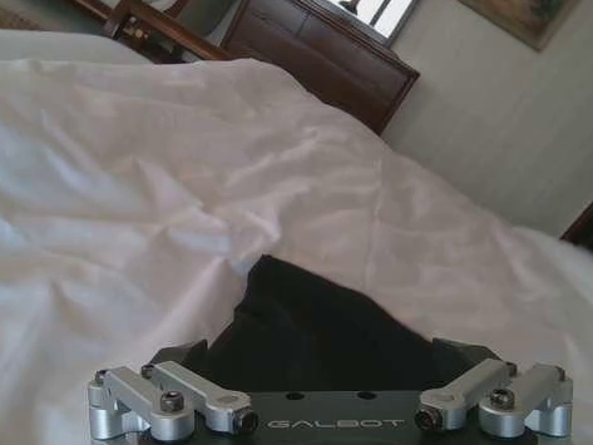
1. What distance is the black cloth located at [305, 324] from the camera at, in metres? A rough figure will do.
0.42
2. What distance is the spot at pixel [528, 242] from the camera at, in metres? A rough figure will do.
1.44
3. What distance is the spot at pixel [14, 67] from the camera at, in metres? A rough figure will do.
0.48
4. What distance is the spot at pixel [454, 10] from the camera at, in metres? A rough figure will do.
3.23
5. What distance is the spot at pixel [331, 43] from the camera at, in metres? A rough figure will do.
2.97
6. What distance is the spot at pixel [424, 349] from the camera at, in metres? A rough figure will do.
0.45
